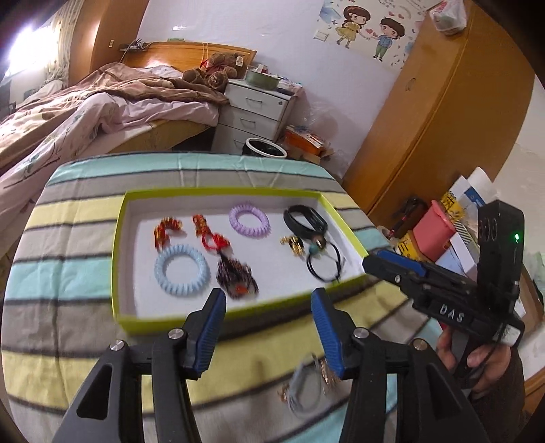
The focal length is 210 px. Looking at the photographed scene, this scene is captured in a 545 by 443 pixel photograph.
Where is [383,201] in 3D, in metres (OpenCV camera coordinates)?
(0.555, -0.182, 0.911)

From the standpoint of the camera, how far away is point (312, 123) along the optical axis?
1.43 metres

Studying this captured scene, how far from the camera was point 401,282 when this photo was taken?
5.70 inches

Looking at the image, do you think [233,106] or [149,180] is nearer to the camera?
[149,180]

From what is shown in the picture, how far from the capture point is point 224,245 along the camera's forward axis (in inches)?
8.55

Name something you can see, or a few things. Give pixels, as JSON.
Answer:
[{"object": "striped cloth", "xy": [61, 273]}]

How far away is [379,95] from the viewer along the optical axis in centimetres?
115.7

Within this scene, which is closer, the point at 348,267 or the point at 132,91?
the point at 348,267

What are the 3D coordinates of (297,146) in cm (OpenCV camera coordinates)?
(19.4, -65.7, 138.3)

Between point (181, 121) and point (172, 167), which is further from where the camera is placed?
point (181, 121)

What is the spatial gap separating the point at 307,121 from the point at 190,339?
5.508 ft

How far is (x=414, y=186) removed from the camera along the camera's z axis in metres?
0.81

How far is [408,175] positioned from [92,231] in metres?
1.08

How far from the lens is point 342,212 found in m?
0.37

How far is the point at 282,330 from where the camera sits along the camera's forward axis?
0.18 m

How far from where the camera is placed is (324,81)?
1209 millimetres

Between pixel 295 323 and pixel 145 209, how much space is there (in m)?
0.21

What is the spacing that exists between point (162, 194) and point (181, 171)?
0.10m
